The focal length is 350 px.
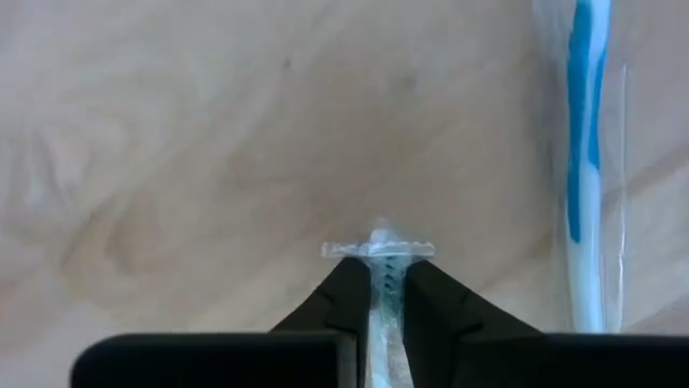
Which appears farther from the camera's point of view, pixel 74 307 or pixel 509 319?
pixel 74 307

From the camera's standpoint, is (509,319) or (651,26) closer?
(509,319)

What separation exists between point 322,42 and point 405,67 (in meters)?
0.022

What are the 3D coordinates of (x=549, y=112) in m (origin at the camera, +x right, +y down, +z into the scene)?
(0.054, -0.023, 0.093)

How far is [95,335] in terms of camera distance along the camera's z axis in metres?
0.117

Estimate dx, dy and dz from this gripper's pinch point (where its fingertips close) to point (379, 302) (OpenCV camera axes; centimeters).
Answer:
(-0.1, 1.1, -1.1)

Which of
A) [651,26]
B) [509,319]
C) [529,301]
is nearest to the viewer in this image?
[509,319]

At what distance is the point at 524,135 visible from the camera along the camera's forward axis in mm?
95

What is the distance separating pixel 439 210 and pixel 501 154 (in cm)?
2.3

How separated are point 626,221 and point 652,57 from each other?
45 millimetres

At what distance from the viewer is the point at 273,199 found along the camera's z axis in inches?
3.99

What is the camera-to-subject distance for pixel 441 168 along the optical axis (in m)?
0.098

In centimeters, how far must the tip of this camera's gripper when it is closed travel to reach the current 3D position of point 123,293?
8.3

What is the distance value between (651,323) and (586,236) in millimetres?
42

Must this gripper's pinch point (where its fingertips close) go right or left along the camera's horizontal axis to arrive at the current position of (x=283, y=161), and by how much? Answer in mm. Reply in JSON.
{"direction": "left", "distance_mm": 28}

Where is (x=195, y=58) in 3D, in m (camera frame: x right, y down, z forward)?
(-0.040, -0.036, 0.090)

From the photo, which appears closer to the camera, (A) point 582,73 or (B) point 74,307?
(A) point 582,73

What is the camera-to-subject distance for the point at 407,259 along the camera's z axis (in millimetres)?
95

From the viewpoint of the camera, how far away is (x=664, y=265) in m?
0.105

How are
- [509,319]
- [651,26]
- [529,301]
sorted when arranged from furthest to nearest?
[529,301] → [651,26] → [509,319]

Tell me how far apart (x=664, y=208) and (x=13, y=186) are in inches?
7.48

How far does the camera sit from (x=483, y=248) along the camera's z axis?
0.105 metres

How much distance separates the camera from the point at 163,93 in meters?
0.093

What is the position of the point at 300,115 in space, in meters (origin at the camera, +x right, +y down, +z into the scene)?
(-0.013, -0.022, 0.094)

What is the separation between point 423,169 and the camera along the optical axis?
98 mm

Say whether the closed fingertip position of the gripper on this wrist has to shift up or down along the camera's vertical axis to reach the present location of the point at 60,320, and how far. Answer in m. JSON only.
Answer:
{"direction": "down", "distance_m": 0.022}
